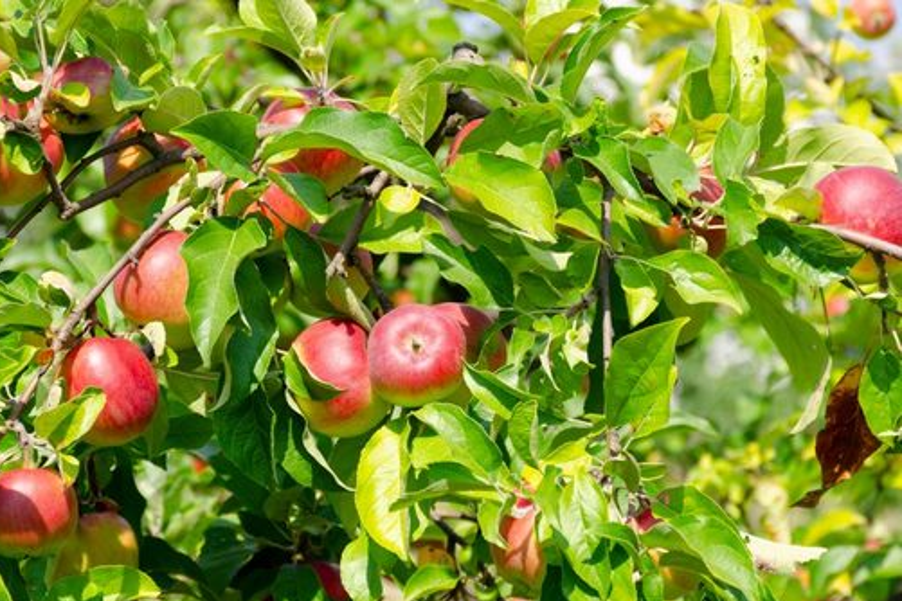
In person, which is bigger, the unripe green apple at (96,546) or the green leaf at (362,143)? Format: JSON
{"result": "green leaf"}

